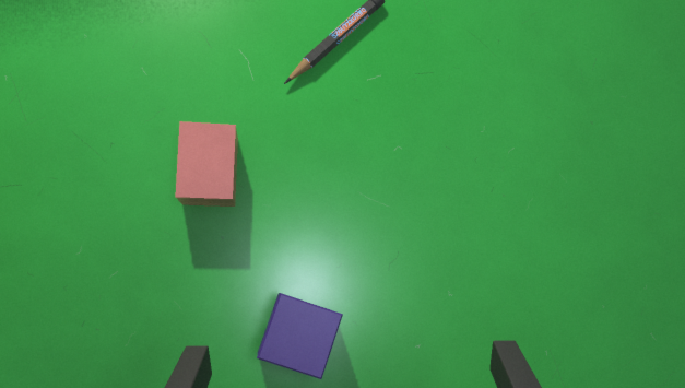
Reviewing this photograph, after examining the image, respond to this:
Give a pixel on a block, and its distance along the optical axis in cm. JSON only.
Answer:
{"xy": [299, 336], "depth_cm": 26.5}

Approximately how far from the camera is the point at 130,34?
317 mm

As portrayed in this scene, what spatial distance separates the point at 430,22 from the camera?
348 millimetres

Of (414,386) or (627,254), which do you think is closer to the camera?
(414,386)

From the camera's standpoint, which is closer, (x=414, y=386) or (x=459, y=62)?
(x=414, y=386)

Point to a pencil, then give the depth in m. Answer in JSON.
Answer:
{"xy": [338, 35], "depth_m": 0.328}

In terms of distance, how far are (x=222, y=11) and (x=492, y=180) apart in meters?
0.197

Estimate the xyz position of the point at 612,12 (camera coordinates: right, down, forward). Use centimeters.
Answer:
(18.7, -12.5, 37.0)

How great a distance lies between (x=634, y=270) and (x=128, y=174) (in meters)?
0.318

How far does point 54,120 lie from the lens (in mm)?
301

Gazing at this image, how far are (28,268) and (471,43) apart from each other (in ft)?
0.973

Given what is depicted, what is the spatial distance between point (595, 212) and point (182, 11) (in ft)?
0.945

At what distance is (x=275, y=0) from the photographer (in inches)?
13.17

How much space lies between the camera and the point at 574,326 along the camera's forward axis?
323 millimetres

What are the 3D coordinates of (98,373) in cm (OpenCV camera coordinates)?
(-13.1, 9.6, 27.9)

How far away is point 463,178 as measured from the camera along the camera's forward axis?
33.1 centimetres

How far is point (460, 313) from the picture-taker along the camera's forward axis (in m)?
0.314

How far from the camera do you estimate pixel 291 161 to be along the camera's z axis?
0.317m
